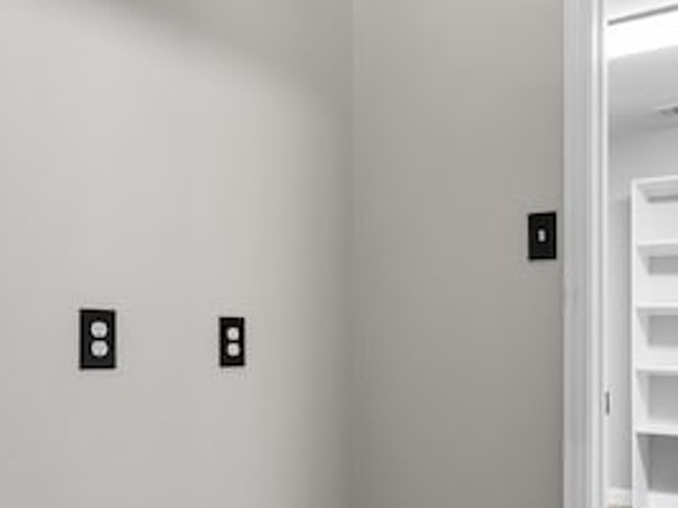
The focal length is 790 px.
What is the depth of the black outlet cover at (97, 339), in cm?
158.7
